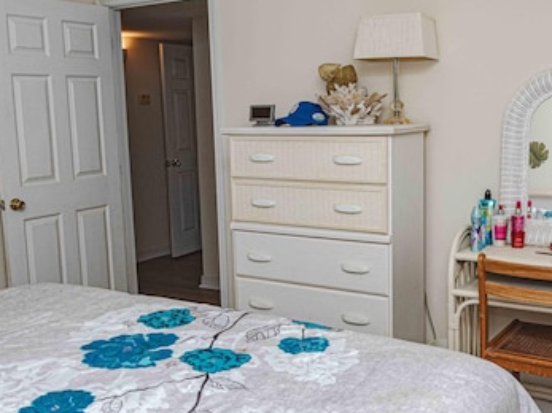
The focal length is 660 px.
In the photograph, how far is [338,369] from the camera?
5.50ft

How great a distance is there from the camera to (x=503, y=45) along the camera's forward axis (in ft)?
9.26

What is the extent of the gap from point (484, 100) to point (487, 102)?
17mm

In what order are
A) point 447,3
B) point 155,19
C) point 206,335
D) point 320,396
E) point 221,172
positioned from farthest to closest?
point 155,19 → point 221,172 → point 447,3 → point 206,335 → point 320,396

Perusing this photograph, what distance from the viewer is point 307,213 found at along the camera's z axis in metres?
2.99

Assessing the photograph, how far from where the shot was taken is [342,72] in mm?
3074

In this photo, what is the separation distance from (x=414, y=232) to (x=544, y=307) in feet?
2.35

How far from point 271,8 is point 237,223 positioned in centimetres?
116

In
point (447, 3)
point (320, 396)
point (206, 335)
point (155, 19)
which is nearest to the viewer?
point (320, 396)

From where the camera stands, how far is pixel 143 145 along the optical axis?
635cm

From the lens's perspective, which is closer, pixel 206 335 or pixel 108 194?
pixel 206 335

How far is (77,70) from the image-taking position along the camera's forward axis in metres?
3.80

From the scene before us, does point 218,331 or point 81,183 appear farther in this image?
point 81,183

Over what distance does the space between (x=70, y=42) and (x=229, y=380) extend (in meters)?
2.74

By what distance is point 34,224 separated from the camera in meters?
3.65

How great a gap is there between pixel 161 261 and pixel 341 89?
12.6 feet

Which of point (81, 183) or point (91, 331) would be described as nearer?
point (91, 331)

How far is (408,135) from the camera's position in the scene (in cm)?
287

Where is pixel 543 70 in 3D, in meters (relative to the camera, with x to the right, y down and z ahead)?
(1.14, -0.58, 2.73)

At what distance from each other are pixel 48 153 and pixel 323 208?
1680mm

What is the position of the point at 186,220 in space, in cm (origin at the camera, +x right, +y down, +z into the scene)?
(-89, 13, 668)

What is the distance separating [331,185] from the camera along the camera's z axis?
290 centimetres

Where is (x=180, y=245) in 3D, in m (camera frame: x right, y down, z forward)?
(-0.95, 0.39, 6.63)
